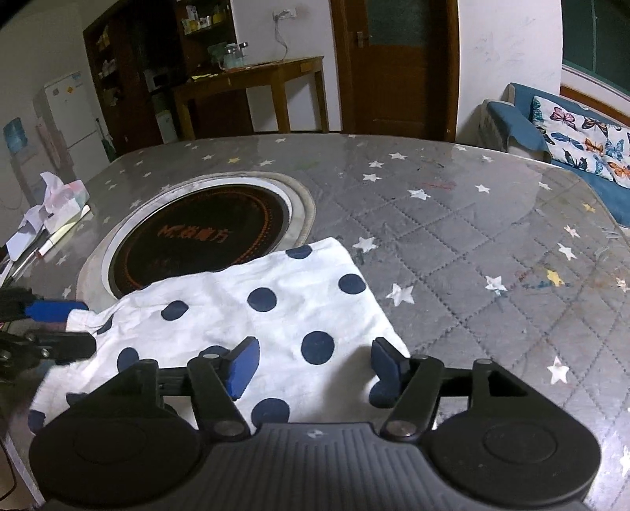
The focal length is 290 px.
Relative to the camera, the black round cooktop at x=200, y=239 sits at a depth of 321 millimeters.
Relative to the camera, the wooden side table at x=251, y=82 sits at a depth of 1317 millimeters.
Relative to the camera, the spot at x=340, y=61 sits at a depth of 1719 millimeters.
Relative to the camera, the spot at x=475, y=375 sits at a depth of 76 millimeters.
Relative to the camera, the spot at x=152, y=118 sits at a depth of 2856 millimeters.
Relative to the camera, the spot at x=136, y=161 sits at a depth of 623 millimeters.
